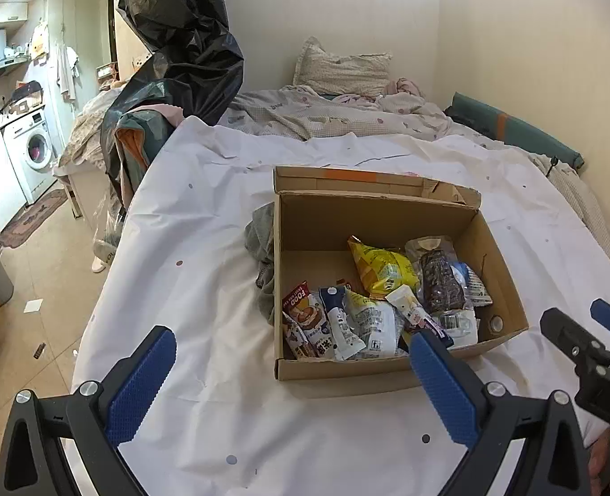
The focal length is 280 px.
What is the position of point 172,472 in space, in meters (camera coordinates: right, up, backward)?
(-0.121, -0.213, -0.171)

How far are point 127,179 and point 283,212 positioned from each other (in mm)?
411

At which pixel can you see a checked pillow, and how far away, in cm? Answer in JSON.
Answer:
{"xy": [342, 69], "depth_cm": 132.0}

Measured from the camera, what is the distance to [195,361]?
275mm

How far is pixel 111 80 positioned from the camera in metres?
2.352

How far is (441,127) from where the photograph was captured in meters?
0.989

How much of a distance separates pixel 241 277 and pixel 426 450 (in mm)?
324

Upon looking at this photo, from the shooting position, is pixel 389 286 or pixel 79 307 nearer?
pixel 389 286

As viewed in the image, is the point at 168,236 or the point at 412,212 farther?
the point at 168,236

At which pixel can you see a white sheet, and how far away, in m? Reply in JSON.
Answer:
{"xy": [210, 277], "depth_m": 0.369}

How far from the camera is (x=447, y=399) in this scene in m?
0.072

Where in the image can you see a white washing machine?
(33, 152)

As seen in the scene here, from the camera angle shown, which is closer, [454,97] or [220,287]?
[220,287]

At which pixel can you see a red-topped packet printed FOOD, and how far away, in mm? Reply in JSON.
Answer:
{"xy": [301, 313], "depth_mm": 296}

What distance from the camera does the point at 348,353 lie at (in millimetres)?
240

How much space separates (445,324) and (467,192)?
21.7cm

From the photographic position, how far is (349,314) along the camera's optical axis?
0.295 m

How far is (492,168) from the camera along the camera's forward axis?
26.86 inches

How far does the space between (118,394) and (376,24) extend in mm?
1941

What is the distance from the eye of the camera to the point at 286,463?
0.198 metres

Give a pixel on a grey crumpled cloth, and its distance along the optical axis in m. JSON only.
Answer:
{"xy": [261, 241], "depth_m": 0.392}

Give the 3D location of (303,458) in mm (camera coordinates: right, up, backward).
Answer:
(1, -197, -203)

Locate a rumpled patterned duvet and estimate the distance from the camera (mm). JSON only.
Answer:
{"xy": [335, 114], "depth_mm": 952}
